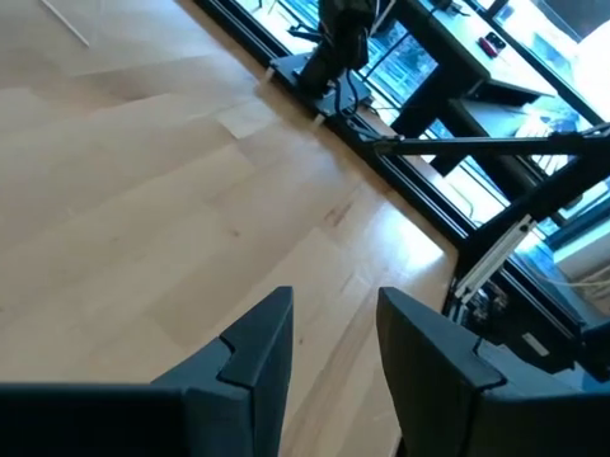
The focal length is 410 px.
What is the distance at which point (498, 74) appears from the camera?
3.114ft

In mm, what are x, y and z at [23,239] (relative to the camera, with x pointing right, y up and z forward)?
(-202, -8, 288)

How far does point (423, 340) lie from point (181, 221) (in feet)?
1.09

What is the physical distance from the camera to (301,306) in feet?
1.30

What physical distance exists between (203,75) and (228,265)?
302mm

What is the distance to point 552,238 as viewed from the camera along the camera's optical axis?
131.21 inches

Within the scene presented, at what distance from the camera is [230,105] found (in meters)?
0.54

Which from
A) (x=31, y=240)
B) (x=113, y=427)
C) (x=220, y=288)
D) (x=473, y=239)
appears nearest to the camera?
(x=113, y=427)

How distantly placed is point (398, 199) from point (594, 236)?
315.2cm

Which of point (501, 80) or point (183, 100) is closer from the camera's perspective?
point (183, 100)

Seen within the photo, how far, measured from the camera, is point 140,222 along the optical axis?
35.2cm

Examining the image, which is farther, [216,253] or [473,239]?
[473,239]

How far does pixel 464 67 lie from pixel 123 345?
35.12 inches

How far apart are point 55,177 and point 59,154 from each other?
0.03 meters

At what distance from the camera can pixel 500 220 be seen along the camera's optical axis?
60.6 cm

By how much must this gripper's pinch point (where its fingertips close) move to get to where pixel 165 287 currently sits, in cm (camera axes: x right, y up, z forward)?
(-12.0, -2.7, 21.8)

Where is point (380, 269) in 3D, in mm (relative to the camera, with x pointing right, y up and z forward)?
(92, -51, 506)

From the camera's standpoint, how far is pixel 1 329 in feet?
0.81

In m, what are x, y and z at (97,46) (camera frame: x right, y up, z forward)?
(-0.239, 0.209, 0.464)

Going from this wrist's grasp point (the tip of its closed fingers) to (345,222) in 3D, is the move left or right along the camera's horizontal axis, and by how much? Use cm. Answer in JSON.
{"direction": "right", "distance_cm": 4.3}

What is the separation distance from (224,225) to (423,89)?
732 mm

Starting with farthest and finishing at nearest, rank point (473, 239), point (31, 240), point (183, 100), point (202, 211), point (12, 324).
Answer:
point (473, 239)
point (183, 100)
point (202, 211)
point (31, 240)
point (12, 324)

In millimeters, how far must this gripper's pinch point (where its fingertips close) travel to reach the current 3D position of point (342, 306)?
326

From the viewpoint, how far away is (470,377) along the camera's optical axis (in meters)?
0.06

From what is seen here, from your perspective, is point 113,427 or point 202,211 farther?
point 202,211

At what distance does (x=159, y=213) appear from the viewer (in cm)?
36.9

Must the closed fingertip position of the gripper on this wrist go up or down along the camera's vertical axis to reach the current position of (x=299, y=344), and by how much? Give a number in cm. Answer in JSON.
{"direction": "down", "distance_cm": 8.4}
